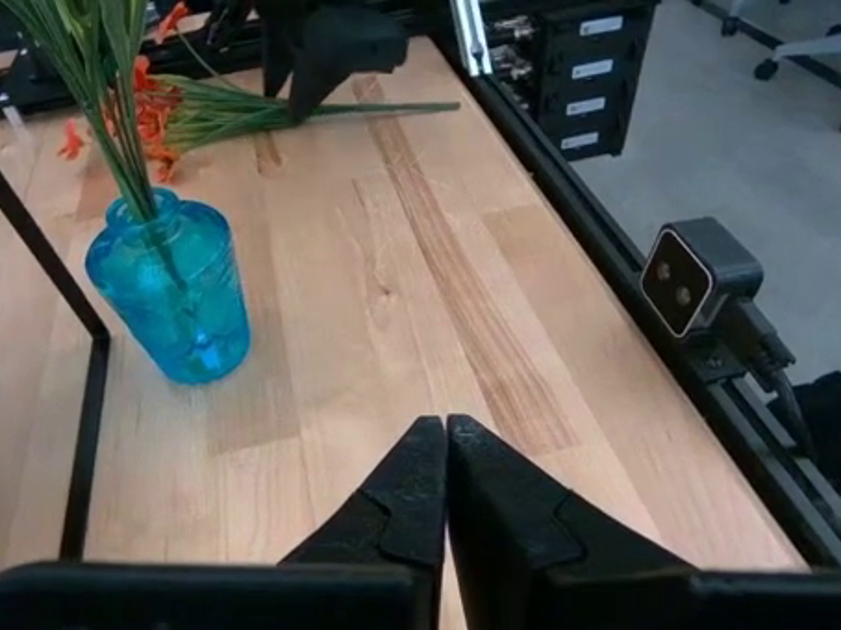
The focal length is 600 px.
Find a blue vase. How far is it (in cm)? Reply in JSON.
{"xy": [162, 265], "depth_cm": 27.8}
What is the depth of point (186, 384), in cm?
33.2
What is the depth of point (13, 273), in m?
0.417
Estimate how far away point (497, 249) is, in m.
0.384
